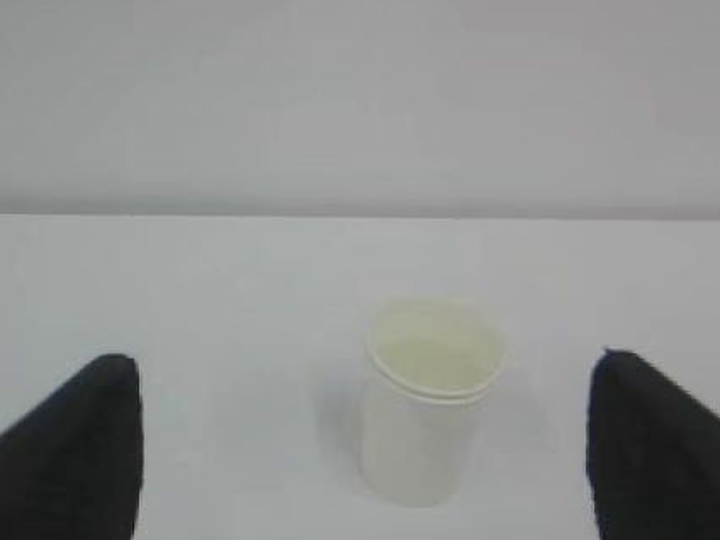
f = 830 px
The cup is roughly 2.3 inches across.
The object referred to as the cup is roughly 4.0 inches long.
